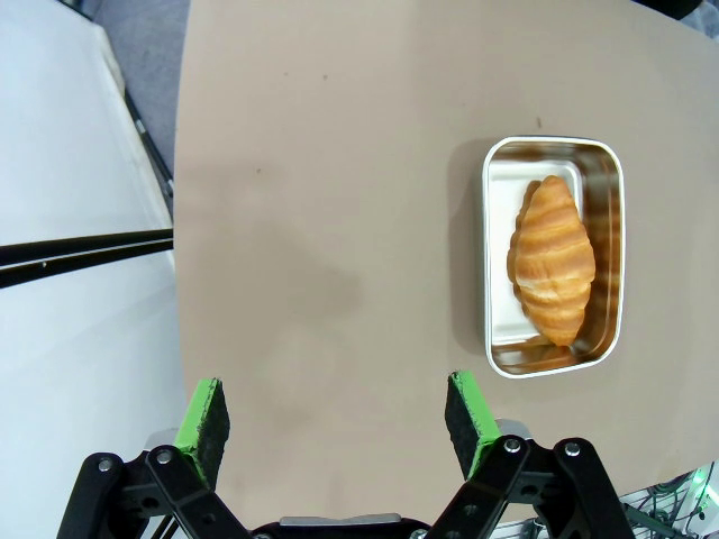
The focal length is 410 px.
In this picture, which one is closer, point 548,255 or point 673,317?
point 548,255

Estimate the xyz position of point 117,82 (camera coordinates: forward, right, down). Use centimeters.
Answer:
(112.2, -83.2, -66.4)

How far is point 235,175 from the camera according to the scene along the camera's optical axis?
0.328m

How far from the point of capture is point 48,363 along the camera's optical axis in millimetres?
548

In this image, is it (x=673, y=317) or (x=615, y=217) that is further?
(x=673, y=317)

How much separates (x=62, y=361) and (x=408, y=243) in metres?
0.648

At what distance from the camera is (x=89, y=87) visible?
95.2cm

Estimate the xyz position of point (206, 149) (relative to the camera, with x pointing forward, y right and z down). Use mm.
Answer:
(323, -131, -108)

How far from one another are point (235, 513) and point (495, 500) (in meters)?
0.416

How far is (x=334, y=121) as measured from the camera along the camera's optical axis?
1.055 ft

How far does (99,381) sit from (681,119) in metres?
0.997

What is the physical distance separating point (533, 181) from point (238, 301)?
0.913 feet

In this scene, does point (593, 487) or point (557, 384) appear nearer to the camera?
point (593, 487)

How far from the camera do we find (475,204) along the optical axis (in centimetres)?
33.5

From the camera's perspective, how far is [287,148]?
0.325 m

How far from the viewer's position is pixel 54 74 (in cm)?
77.9

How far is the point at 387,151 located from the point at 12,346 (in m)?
0.635

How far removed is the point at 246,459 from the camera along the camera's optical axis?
1.228ft

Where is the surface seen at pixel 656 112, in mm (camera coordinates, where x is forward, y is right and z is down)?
(317, 307, -168)

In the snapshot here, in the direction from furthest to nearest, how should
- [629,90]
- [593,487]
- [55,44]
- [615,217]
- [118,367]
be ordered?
[55,44] → [118,367] → [629,90] → [615,217] → [593,487]

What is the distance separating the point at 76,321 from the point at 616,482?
0.921m

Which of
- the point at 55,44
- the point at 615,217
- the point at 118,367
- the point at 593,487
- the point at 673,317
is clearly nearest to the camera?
the point at 593,487

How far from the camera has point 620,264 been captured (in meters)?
0.295
